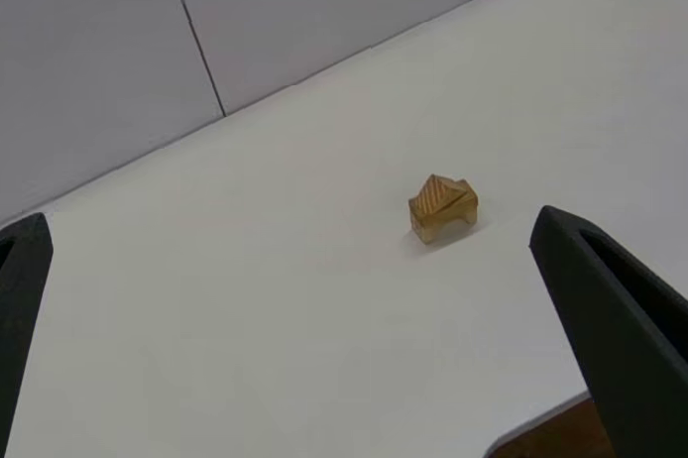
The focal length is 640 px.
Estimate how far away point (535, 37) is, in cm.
83.8
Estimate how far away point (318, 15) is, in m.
0.862
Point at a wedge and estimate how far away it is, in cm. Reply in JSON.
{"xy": [439, 192], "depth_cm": 63.0}
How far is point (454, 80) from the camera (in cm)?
82.2
